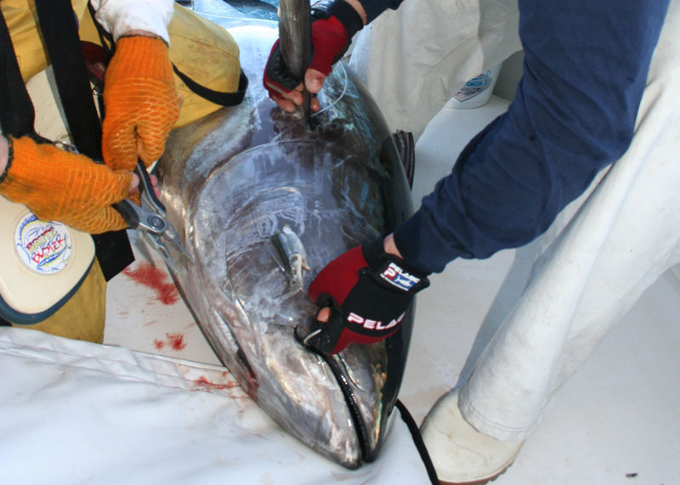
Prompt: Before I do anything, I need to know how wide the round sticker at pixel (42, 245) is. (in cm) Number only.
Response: 8.4

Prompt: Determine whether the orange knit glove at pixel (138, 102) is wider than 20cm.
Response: Nope.

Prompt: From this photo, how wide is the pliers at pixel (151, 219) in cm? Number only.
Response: 5.1

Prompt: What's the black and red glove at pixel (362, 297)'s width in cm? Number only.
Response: 11.7

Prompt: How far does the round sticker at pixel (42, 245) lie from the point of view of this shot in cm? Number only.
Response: 100.8

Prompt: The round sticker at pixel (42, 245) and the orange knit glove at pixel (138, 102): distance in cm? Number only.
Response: 23.0

